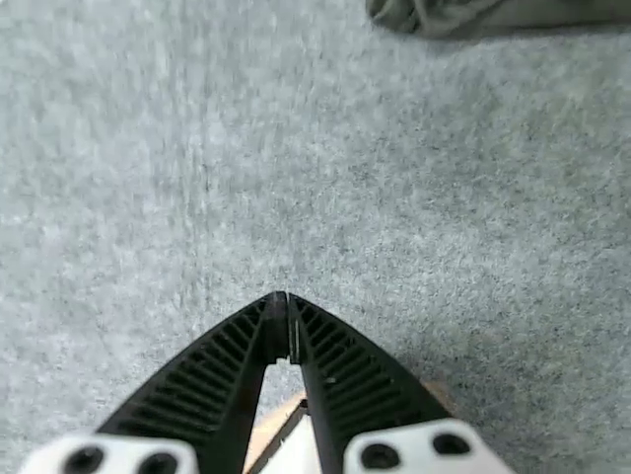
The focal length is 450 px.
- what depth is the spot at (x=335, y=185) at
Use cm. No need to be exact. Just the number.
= 20
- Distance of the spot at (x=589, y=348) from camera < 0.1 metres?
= no
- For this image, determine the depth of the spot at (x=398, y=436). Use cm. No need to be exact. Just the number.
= 7
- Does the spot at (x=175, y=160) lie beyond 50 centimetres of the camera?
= no
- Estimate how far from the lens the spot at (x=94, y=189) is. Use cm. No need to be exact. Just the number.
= 21
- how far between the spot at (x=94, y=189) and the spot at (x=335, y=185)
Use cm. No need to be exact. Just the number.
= 11
